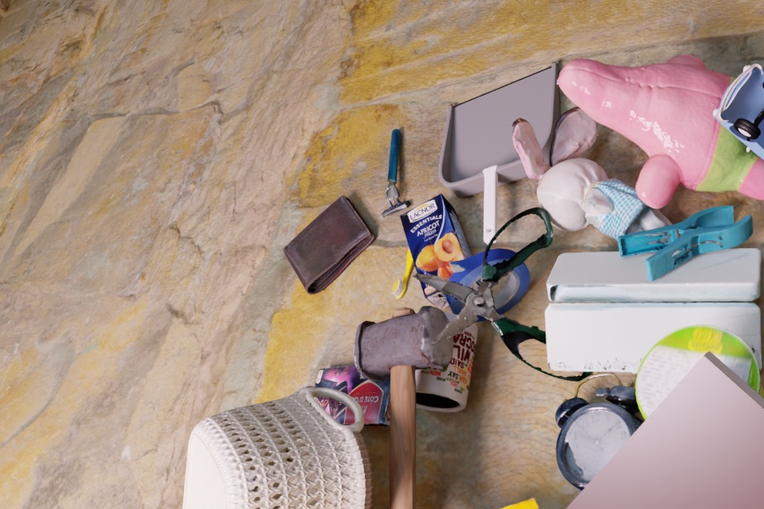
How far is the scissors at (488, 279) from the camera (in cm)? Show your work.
Edge pixels: (526, 209), (568, 380)
Real span parallel to the image plane ≈ 17.9 cm
Span in pixels = sqrt((568 - 526)^2 + (380 - 209)^2) = 176 px
Focal length ≈ 780 px
Depth = focal length * real span / span in pixels = 780 * 17.9 / 176 = 79.3 cm
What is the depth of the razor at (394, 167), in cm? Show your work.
Edge pixels: (398, 128), (389, 215)
Real span parallel to the image plane ≈ 11.9 cm
Span in pixels = sqrt((398 - 389)^2 + (215 - 128)^2) = 87 px
Depth = focal length * real span / span in pixels = 780 * 11.9 / 87 = 106.7 cm
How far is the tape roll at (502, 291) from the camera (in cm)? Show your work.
Edge pixels: (449, 280), (530, 280)
Real span parallel to the image plane ≈ 8.7 cm
Span in pixels = 530 - 449 = 81 px
Depth = focal length * real span / span in pixels = 780 * 8.7 / 81 = 83.8 cm
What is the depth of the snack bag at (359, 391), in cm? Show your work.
Edge pixels: (315, 386), (389, 386)
Real span parallel to the image plane ≈ 8.7 cm
Span in pixels = 389 - 315 = 74 px
Depth = focal length * real span / span in pixels = 780 * 8.7 / 74 = 91.7 cm
